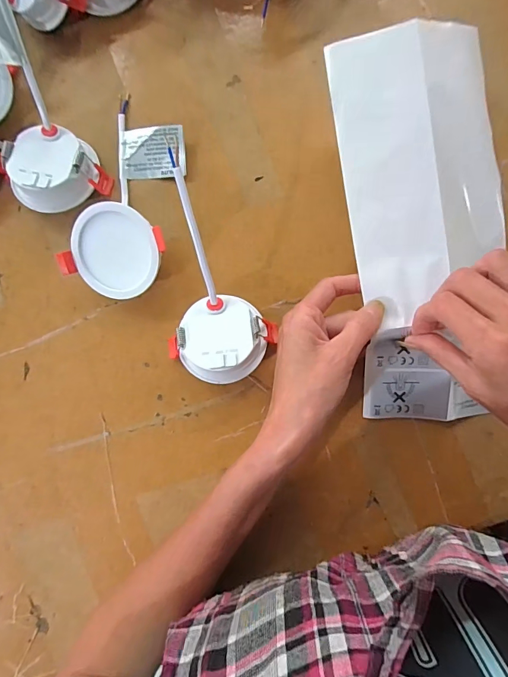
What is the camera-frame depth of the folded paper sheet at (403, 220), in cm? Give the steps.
Edge pixels: (403, 22), (444, 421)
Real size across the line of sight ≈ 30.1 cm
Apparent size = √((444 − 403)² + (421 − 22)²) = 401 px
Focal length ≈ 400 px
Depth = focal length × real size ÷ apparent size = 400 × 30.1 ÷ 401 = 30.0 cm
